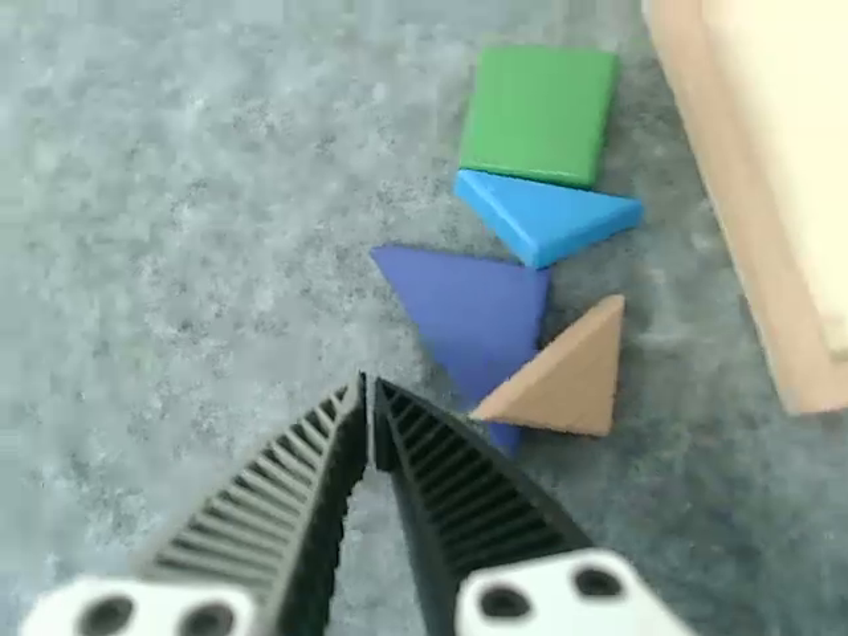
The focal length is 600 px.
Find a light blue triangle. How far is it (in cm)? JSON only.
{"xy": [546, 221], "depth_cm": 13.4}
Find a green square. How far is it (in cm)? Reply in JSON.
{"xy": [539, 102], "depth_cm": 14.0}
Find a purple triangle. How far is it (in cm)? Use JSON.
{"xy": [475, 310], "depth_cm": 13.8}
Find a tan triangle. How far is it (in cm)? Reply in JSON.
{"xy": [563, 390], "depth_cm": 12.7}
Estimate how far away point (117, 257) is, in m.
0.155
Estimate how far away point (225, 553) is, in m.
0.082
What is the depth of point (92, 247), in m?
0.156
